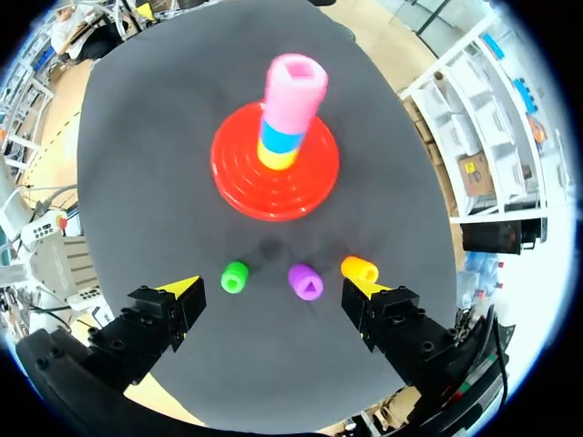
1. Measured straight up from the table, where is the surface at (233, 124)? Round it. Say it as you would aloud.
two centimetres
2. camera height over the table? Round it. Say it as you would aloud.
twenty-five centimetres
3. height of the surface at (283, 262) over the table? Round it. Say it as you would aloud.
zero centimetres
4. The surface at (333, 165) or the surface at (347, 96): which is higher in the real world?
the surface at (333, 165)
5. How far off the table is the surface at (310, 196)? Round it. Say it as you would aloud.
two centimetres
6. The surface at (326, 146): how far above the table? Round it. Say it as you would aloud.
two centimetres
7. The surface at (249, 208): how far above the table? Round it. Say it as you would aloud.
two centimetres
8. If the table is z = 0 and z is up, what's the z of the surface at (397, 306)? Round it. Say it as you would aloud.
nineteen centimetres
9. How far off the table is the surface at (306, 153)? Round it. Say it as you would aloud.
two centimetres
